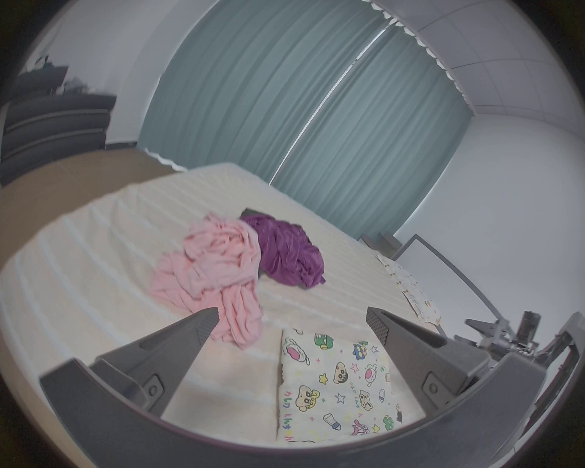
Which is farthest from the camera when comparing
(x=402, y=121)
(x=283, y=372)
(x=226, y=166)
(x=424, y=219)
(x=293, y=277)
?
(x=424, y=219)

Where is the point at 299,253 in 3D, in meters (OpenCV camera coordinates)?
(0.022, 0.054, 0.436)

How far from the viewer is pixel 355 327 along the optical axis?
438 mm

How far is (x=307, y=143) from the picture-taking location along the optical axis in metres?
1.363

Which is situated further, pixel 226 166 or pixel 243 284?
pixel 226 166

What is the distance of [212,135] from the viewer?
4.196ft

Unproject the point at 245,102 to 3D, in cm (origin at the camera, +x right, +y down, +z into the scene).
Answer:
(-41.8, -120.4, 114.8)

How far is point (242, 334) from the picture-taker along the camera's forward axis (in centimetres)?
21.3

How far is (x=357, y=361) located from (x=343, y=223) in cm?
159.8

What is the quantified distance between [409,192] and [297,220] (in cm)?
155.5

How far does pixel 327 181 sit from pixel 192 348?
1640 millimetres

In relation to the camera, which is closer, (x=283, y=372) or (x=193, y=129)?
(x=283, y=372)

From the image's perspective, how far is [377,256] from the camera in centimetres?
136.1

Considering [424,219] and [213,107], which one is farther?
[424,219]

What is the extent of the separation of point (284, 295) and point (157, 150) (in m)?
2.051

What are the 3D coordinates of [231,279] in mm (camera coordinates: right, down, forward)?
(-100, 75, 245)

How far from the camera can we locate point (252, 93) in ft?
3.647

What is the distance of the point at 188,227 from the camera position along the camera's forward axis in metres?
0.378

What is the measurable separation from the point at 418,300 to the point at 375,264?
431mm

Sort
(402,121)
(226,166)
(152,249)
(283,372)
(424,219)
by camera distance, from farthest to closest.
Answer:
(424,219)
(402,121)
(226,166)
(152,249)
(283,372)

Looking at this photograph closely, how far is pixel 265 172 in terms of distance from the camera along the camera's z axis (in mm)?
1476

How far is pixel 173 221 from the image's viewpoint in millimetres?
362

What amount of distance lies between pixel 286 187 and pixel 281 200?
1.723 ft
